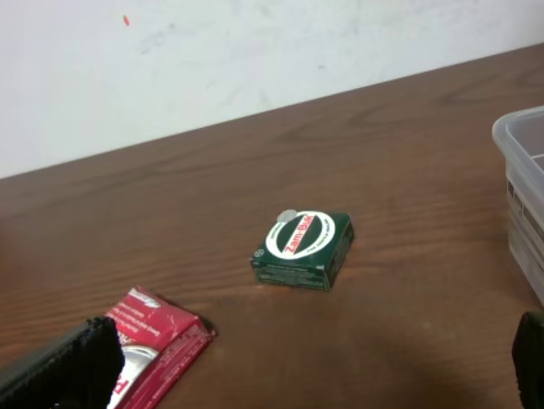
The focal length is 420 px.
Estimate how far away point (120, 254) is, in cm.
41.3
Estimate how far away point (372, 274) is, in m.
0.315
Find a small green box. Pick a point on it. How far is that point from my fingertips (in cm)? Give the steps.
Where the fingertips would meet: pixel (302, 335), depth ≈ 9.5 cm
Small green box: pixel (296, 260), depth ≈ 30.8 cm
Forward = object depth - fingertip depth = 30.8 - 9.5 = 21.3 cm
Right of the fingertips ≈ -0.6 cm
Down from the fingertips ≈ 1.9 cm
Distance = sqrt(forward^2 + right^2 + down^2) = sqrt(21.3^2 + (-0.6)^2 + 1.9^2) = 21.4 cm
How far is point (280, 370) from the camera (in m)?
0.267
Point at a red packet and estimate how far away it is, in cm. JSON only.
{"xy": [164, 334], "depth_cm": 27.0}
